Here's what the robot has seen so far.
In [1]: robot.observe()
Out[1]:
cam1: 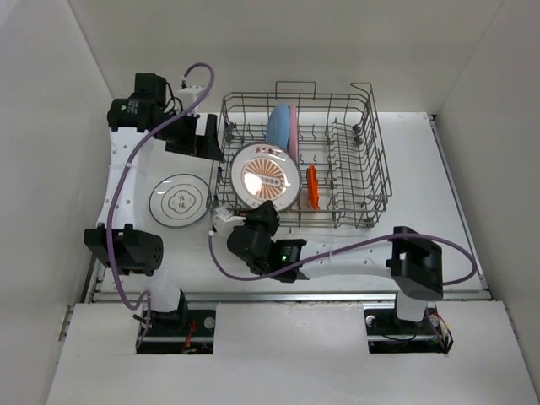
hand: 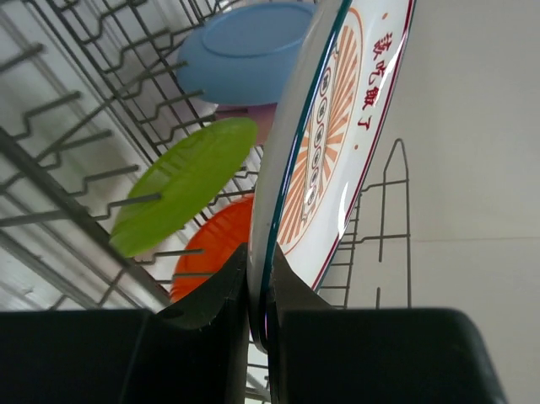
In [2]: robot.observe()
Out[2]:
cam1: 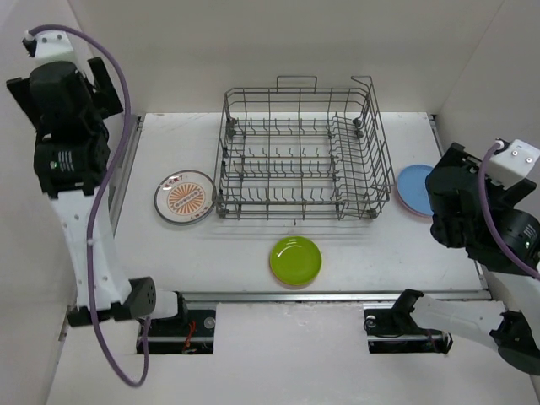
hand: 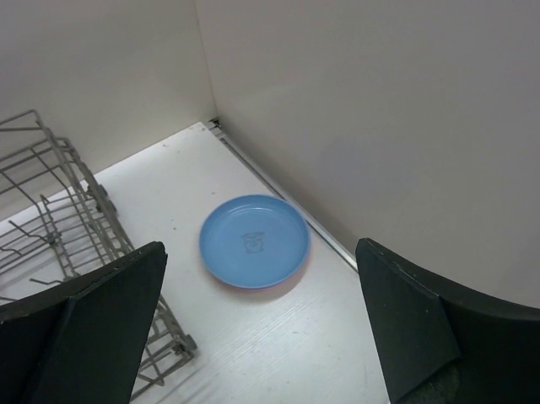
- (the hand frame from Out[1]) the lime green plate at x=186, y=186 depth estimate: 0.23 m.
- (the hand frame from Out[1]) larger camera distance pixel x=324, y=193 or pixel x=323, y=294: Pixel x=323, y=294.
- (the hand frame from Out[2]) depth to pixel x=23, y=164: 0.63 m.
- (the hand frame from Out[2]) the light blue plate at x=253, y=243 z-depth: 0.61 m.
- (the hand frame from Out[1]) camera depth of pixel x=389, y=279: 0.80 m.
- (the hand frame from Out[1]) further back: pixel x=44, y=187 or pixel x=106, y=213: Pixel x=106, y=213.
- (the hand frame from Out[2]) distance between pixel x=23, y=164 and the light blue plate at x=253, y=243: 0.46 m.
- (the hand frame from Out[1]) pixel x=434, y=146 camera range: 0.65 m.
